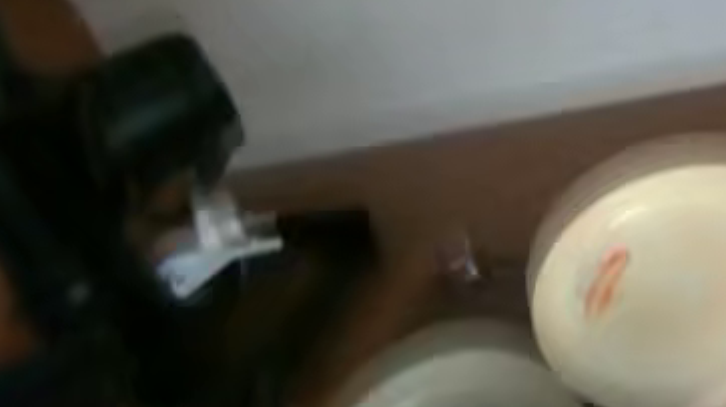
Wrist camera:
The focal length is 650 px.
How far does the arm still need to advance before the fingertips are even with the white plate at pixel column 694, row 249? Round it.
It's 28 centimetres.
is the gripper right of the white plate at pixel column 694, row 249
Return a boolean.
False
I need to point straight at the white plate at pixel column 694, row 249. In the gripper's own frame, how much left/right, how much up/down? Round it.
It's 17 centimetres to the right and 18 centimetres down in the gripper's frame.
